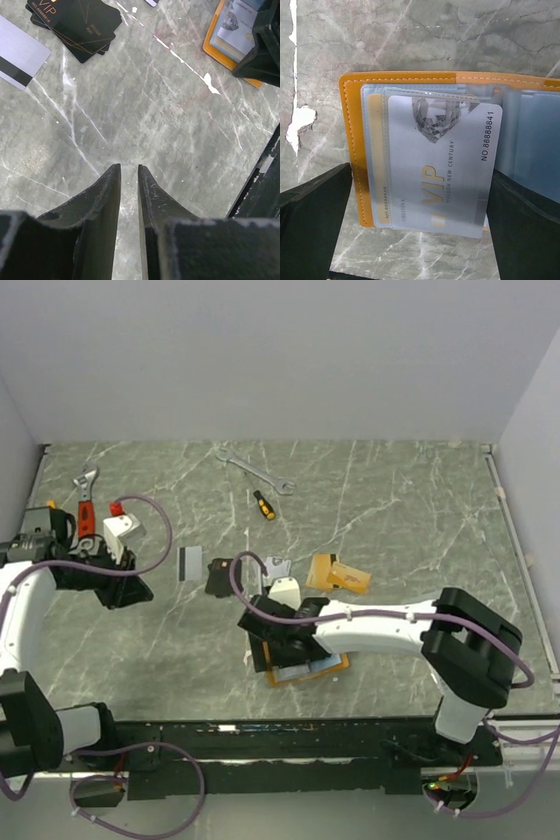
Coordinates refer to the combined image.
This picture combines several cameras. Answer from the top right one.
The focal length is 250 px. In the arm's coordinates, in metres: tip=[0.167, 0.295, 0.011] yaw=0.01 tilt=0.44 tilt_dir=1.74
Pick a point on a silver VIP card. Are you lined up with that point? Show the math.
Silver VIP card: at (441, 163)
Where the gripper would land: (414, 170)
Offset right in the image ≈ 0.015 m
Offset up in the image ≈ 0.014 m
Image right, in the arm's axes = (cos(yaw), sin(yaw)) = (cos(0.01), sin(0.01)) = (1.000, 0.010)
Image up, in the arm's axes = (-sin(yaw), cos(yaw)) = (-0.010, 1.000)
Move = offset right × image right + offset up × image up = 0.015 × (1.000, 0.010) + 0.014 × (-0.010, 1.000) = (0.015, 0.014) m
Goal = tip + move = (0.167, 0.295) + (0.015, 0.014) = (0.182, 0.309) m
Length of the move = √(0.015² + 0.014²) = 0.021 m
Lined up (within 0.02 m)? 0.021 ≥ 0.02, so no
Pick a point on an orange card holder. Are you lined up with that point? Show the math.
Orange card holder: at (353, 134)
Where the gripper would land: (414, 170)
Offset right in the image ≈ -0.032 m
Offset up in the image ≈ 0.025 m
Image right, in the arm's axes = (cos(yaw), sin(yaw)) = (cos(0.01), sin(0.01)) = (1.000, 0.010)
Image up, in the arm's axes = (-sin(yaw), cos(yaw)) = (-0.010, 1.000)
Move = offset right × image right + offset up × image up = -0.032 × (1.000, 0.010) + 0.025 × (-0.010, 1.000) = (-0.032, 0.025) m
Goal = tip + move = (0.167, 0.295) + (-0.032, 0.025) = (0.135, 0.320) m
Length of the move = √((-0.032)² + 0.025²) = 0.041 m
Lined up (within 0.02 m)? 0.041 ≥ 0.02, so no
